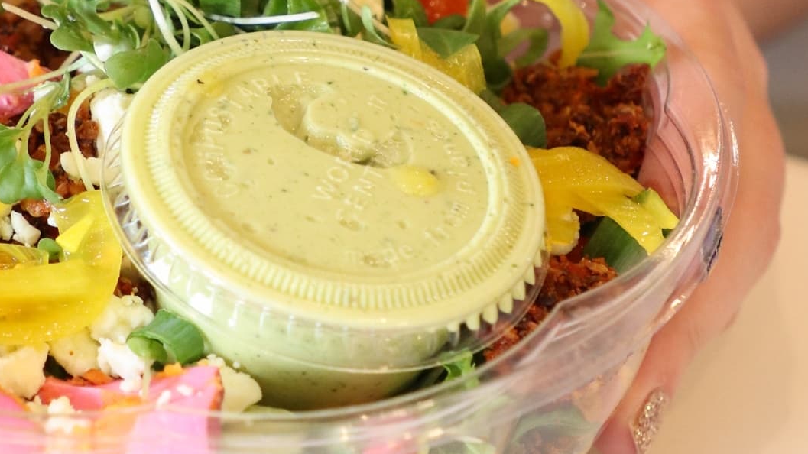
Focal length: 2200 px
line length the plastic lid on dressing cup located at (x=327, y=212) to the yellow pepperoncini slice located at (x=32, y=286) - 5.0 cm
depth reading for the plastic lid on dressing cup located at (x=327, y=212) - 35.9 cm
estimated depth of the yellow pepperoncini slice located at (x=32, y=286) - 35.8 cm
distance from camera to the spot at pixel (x=88, y=177) - 37.5 cm
the spot at pixel (x=88, y=177) to the spot at pixel (x=340, y=163) straight line - 4.3 cm
estimated depth of the spot at pixel (x=283, y=84) - 38.3 cm
depth to the spot at pixel (x=209, y=169) - 36.3 cm
Distance (the spot at pixel (x=209, y=169), the spot at pixel (x=283, y=84)) - 2.7 cm
